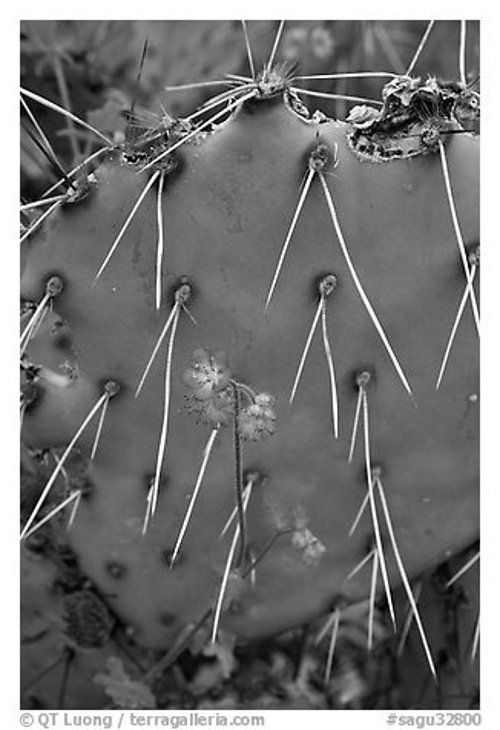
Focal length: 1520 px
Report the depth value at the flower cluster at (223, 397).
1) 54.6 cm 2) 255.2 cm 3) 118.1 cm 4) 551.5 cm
1
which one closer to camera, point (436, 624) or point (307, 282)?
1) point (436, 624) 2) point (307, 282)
2
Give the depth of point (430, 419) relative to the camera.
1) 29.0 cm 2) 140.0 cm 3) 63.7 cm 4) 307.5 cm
3
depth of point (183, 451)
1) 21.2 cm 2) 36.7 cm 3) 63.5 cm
3
